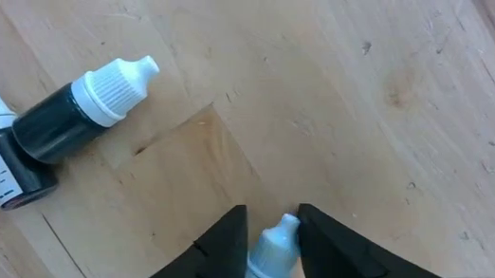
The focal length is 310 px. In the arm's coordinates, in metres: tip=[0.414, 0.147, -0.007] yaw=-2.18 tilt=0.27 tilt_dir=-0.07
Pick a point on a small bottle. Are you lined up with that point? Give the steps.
Small bottle: at (268, 265)
Where the gripper would land: (279, 220)
Offset right in the image ~ -0.003 m
Offset up in the image ~ -0.010 m
Image right, in the arm's axes = (cos(yaw), sin(yaw)) = (cos(-2.18), sin(-2.18)) = (-0.572, -0.820)
Image up, in the arm's axes = (-sin(yaw), cos(yaw)) = (0.820, -0.572)
Move = offset right * image right + offset up * image up = -0.003 * (-0.572, -0.820) + (-0.010) * (0.820, -0.572) = (-0.006, 0.008) m
Goal = tip + move = (0.414, 0.147) + (-0.006, 0.008) = (0.408, 0.155) m
Distance to move = sqrt((-0.006)**2 + 0.008**2) = 0.010 m
Lined up (within 0.02 m)? 0.010 < 0.02, so yes
